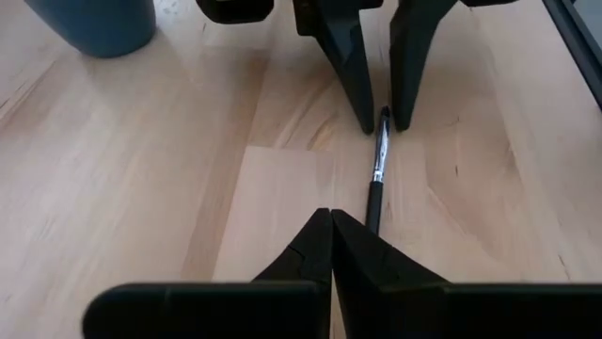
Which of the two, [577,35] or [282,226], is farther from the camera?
[577,35]

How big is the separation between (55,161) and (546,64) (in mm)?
291

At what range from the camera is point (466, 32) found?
20.8 centimetres

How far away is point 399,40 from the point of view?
0.152 metres

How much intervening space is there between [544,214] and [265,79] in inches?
6.32

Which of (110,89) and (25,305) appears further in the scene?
(110,89)

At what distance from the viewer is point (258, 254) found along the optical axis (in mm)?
130

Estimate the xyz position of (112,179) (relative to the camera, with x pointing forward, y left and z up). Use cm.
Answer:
(14.9, 9.4, -0.4)

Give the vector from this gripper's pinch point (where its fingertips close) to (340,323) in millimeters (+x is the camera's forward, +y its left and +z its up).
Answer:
(7, -4, -39)

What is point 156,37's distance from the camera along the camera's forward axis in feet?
0.675

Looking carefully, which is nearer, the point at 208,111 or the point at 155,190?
the point at 155,190

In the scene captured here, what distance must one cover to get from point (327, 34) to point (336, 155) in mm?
59

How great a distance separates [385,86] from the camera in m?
0.182

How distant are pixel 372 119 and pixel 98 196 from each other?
0.140 meters

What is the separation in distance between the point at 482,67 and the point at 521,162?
7.1 centimetres

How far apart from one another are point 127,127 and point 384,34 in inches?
6.77

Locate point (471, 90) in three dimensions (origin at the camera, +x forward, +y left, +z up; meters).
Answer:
(0.180, -0.100, 0.048)

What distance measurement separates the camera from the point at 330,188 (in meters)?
0.146

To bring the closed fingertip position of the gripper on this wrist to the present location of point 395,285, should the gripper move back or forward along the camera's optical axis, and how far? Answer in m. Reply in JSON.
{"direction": "back", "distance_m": 0.053}

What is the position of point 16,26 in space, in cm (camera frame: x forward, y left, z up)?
(21.1, 20.0, 10.1)

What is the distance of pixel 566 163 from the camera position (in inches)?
6.06

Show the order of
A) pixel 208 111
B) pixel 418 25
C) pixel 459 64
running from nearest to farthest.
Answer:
pixel 418 25
pixel 208 111
pixel 459 64

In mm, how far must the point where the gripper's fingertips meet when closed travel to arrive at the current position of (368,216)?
32

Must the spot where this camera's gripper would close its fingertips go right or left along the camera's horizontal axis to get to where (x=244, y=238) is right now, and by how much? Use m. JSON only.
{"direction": "left", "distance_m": 0.036}

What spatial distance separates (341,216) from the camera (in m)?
0.097

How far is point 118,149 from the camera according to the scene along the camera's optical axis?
6.24 inches

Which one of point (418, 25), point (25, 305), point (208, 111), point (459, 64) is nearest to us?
point (25, 305)
